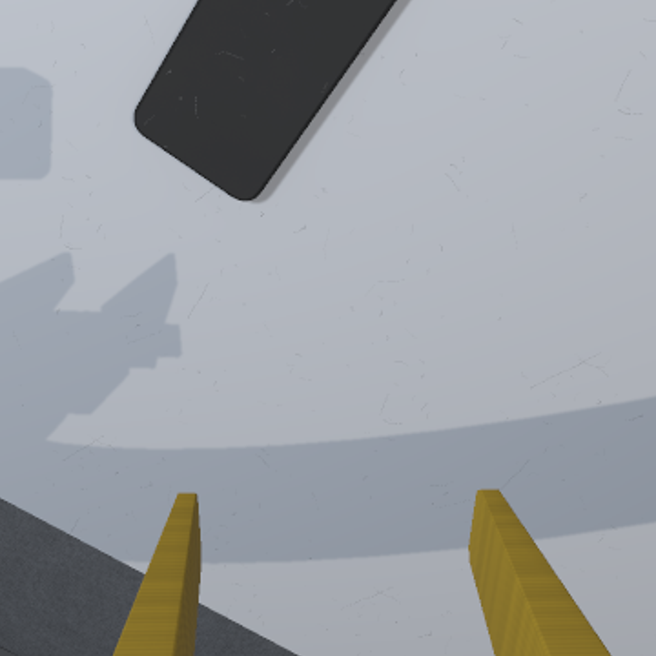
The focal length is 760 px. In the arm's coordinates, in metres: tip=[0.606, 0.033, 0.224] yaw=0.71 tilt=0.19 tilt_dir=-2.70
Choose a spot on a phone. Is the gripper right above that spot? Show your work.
Phone: pixel (281, 19)
Going straight down, the gripper lands at: (388, 125)
Error right in the image ≈ -0.048 m
Error up in the image ≈ 0.048 m
Image right, in the arm's axes = (cos(yaw), sin(yaw)) = (cos(0.71), sin(0.71)) = (0.758, 0.652)
Image up, in the arm's axes = (-sin(yaw), cos(yaw)) = (-0.652, 0.758)
Move = error right × image right + error up × image up = -0.048 × (0.758, 0.652) + 0.048 × (-0.652, 0.758) = (-0.068, 0.005) m
Target = tip + move = (0.606, 0.033) + (-0.068, 0.005) = (0.538, 0.038) m
Distance to move = √((-0.068)² + 0.005²) = 0.068 m
Lined up (within 0.02 m)? 0.068 ≥ 0.02, so no
